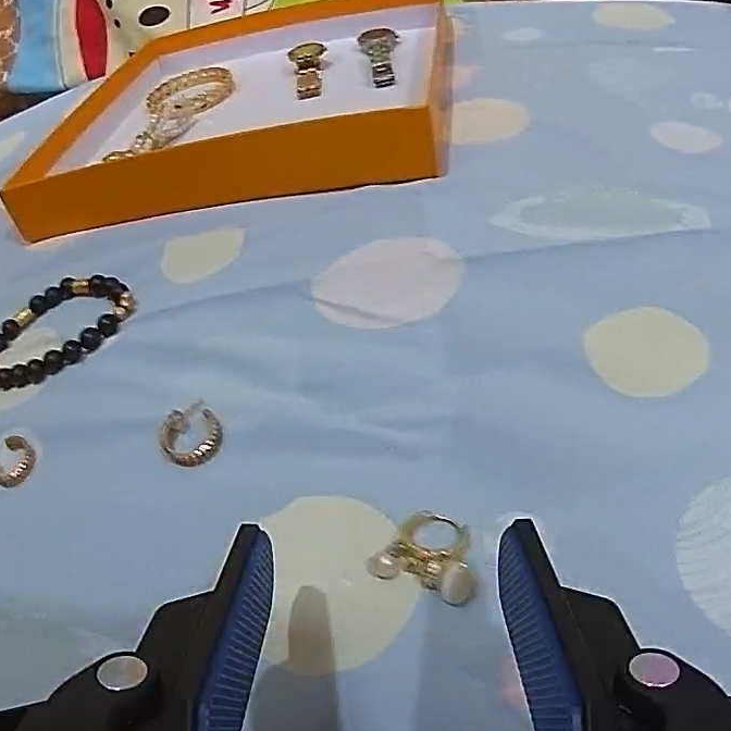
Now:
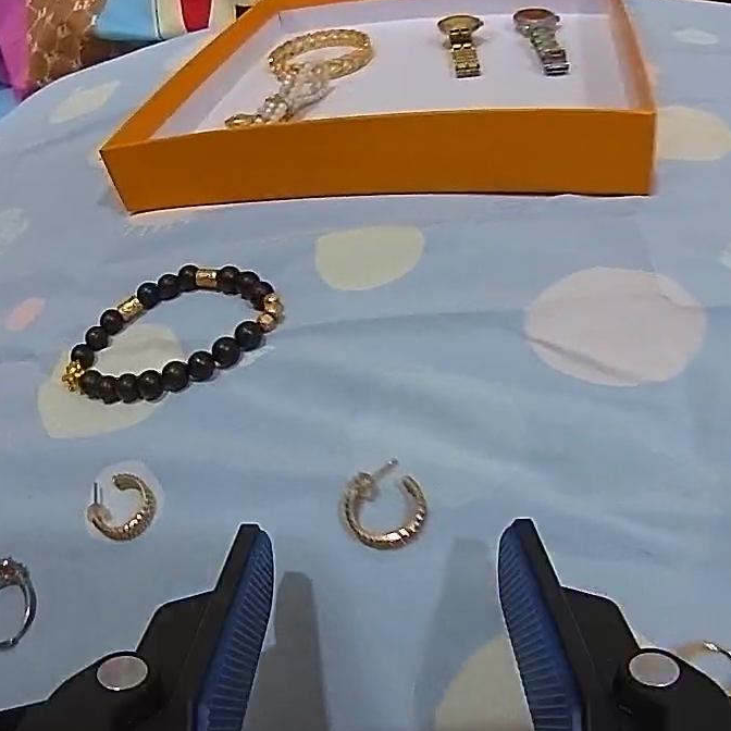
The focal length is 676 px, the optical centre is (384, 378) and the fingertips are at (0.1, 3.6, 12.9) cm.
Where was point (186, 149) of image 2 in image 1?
[67, 183]
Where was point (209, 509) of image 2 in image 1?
[74, 454]
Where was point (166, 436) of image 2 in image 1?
[45, 407]
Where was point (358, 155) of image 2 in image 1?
[200, 172]
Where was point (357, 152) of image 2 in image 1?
[199, 171]
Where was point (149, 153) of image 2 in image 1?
[39, 190]
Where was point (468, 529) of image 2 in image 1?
[252, 445]
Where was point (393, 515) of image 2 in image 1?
[197, 439]
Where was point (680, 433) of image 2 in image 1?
[431, 358]
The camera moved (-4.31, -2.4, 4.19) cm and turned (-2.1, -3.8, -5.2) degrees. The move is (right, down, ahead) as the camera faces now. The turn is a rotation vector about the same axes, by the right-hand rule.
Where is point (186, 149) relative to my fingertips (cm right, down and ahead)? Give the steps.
Same point in image 1: (67, 183)
Lens distortion: too large to triangulate
Depth ≈ 23.4 cm
Right of the camera ≈ -7.4 cm
Down from the camera ≈ -8.5 cm
From the fingertips = (right, down, depth) - fingertips = (-7.4, -8.5, 23.4) - (0.1, 3.6, 12.9) = (-7.5, -12.1, 10.5) cm
Between the fingers? no
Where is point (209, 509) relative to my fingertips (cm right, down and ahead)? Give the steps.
Same point in image 1: (74, 454)
Lens distortion: large, but it has little effect on this depth
With the camera's turn undone = (74, 454) rotated by (2.1, 3.8, 5.2) degrees = (123, 402)
Shift in y = 402 - 509 = -107 px
Pixels from centre = 402 - 378 = 24 px
Depth = (focal length * move down - pixels from centre * move ahead) / shift = (676 * (-2.4) - 24 * 4.19) / (-107) = (-1622.4 - 100.56) / (-107) = -1722.96 / (-107) = 16.1 cm
Right of the camera ≈ -4.3 cm
Down from the camera ≈ 3.2 cm
From the fingertips = (right, down, depth) - fingertips = (-4.3, 3.2, 16.1) - (0.1, 3.6, 12.9) = (-4.4, -0.4, 3.2) cm
Between the fingers? no
